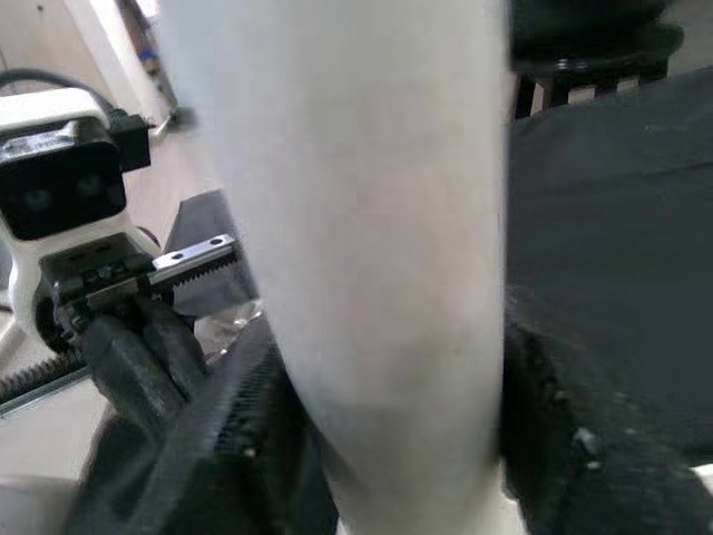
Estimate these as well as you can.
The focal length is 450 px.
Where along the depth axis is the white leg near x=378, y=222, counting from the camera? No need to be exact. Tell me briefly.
The depth is 52 millimetres.
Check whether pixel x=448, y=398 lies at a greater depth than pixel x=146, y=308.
no
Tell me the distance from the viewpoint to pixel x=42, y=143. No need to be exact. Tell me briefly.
Somewhere near 148 millimetres.
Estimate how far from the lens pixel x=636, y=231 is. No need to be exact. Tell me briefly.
289 millimetres or so.
